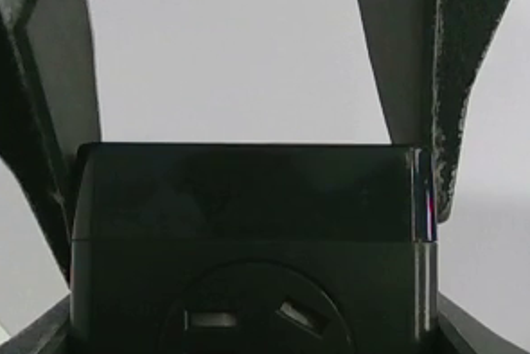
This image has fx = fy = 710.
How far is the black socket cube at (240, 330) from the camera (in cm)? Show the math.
Actual size ≈ 5.6 cm
Edge pixels: (74, 330), (433, 330)
Size in the image = 433 - 74 = 359 px
Distance = focal length × actual size / size in the image = 710 × 5.6 / 359 = 11.1 cm
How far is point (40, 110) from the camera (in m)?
0.106
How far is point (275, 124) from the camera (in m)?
0.663
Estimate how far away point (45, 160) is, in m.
0.111
